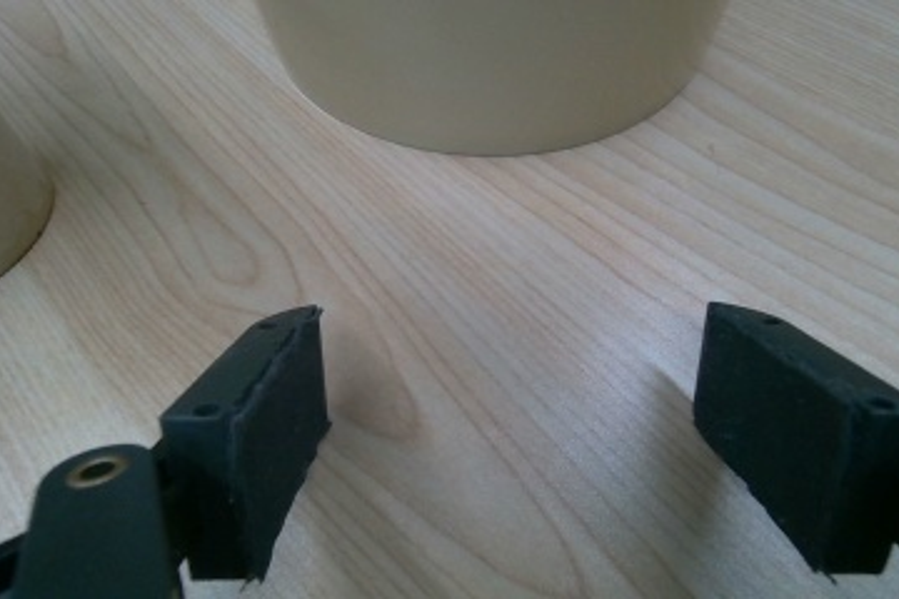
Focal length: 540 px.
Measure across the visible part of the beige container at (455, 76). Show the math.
Actual size ~ 10.7 cm
Edge pixels: (290, 77), (690, 77)
Size in pixels = 690 - 290 = 400 px
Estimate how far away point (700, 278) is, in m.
0.119
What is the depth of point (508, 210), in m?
0.129
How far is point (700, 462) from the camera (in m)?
0.099
